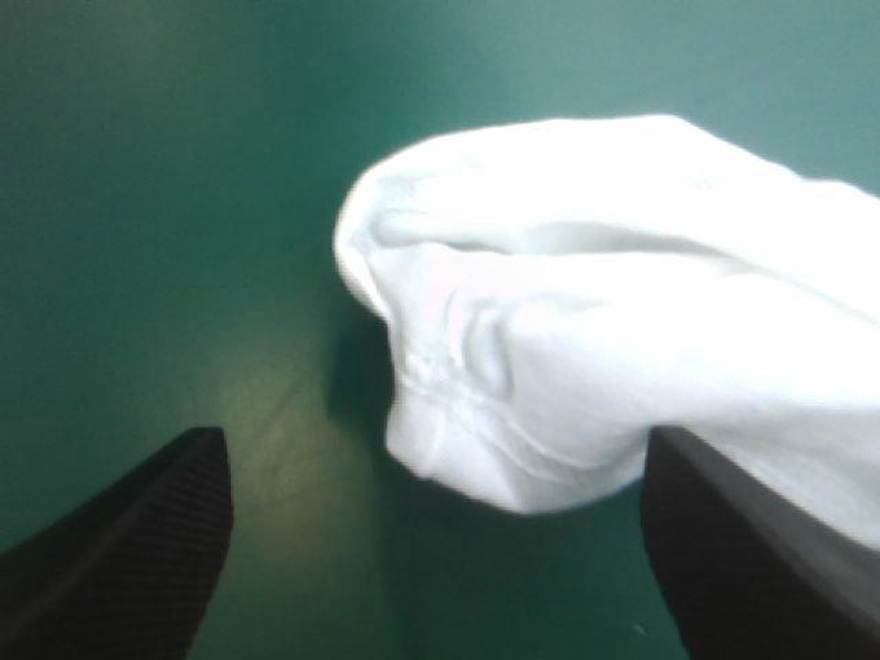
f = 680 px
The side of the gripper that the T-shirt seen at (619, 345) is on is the right.
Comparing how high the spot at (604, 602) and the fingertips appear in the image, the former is lower.
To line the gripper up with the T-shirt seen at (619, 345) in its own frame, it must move 2.3 cm up.
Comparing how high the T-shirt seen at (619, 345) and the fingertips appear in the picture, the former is higher.
